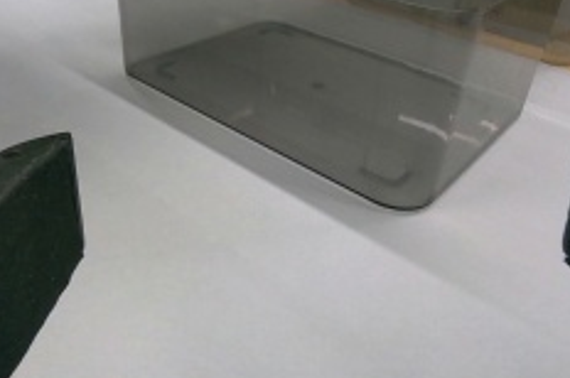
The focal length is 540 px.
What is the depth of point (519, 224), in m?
0.246
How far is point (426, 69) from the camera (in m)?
0.218
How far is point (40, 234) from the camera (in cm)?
7.8
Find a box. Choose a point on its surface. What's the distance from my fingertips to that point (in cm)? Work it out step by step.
Where the fingertips would meet: pixel (316, 150), depth ≈ 11.2 cm
Box: pixel (352, 35), depth ≈ 22.9 cm
Forward = object depth - fingertip depth = 22.9 - 11.2 = 11.7 cm
Right of the fingertips ≈ 2.5 cm
Down from the fingertips ≈ -4.3 cm
Straight-line distance = sqrt(forward^2 + right^2 + down^2) = sqrt(11.7^2 + 2.5^2 + (-4.3)^2) = 12.7 cm
